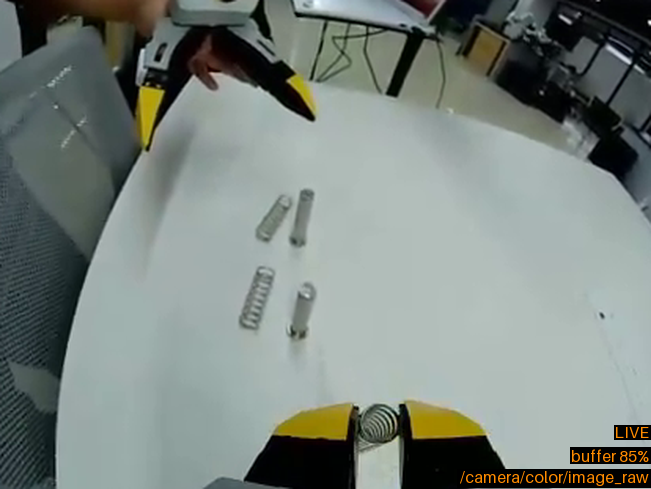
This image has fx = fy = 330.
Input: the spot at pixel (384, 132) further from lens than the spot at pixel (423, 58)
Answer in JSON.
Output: {"value": false}
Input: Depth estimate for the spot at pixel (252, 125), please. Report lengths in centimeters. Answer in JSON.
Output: {"value_cm": 43.3}
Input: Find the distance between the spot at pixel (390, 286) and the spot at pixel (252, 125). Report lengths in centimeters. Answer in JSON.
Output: {"value_cm": 29.3}
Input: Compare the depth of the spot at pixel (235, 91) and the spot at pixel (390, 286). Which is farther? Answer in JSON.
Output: {"value": "spot at pixel (235, 91)"}
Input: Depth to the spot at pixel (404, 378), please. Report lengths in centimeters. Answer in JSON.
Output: {"value_cm": 23.6}
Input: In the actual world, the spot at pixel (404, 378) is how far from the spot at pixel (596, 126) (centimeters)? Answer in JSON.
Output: {"value_cm": 504.0}
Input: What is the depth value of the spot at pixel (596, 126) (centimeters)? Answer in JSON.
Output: {"value_cm": 326.2}
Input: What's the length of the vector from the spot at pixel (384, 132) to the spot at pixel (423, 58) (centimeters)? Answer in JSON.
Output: {"value_cm": 379.9}
